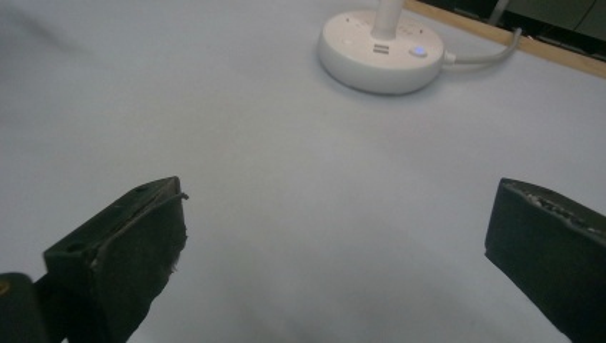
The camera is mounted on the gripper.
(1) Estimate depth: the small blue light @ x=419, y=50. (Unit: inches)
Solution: The small blue light @ x=419, y=50 lies at roughly 10.7 inches from the camera.
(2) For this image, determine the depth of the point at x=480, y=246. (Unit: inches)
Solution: From where the picture was taken, the point at x=480, y=246 is about 7.3 inches away.
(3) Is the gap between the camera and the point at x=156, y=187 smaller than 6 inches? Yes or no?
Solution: yes
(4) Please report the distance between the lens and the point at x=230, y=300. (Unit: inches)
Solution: In camera coordinates, the point at x=230, y=300 has a depth of 6.2 inches.
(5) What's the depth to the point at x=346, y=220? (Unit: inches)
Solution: Along the camera's viewing axis, the point at x=346, y=220 is 7.5 inches out.
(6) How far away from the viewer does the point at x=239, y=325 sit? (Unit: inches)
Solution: The camera is separated from the point at x=239, y=325 by 5.9 inches.
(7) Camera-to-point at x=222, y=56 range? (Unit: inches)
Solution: From the lens, the point at x=222, y=56 is about 12.0 inches away.
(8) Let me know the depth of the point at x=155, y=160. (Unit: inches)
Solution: The camera is separated from the point at x=155, y=160 by 8.4 inches.
